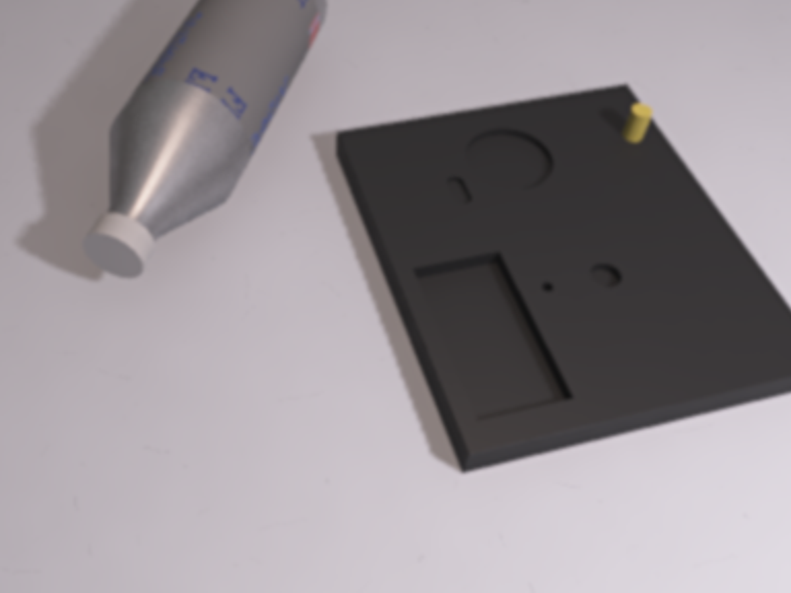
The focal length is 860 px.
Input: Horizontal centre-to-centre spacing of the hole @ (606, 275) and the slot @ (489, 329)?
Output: 0.07 m
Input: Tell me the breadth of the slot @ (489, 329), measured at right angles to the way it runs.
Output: 0.05 m
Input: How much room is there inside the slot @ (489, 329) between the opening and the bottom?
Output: 0.01 m
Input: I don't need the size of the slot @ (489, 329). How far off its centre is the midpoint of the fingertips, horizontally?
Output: 0.20 m
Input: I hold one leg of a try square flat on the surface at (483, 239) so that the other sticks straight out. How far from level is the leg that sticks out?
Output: 90°
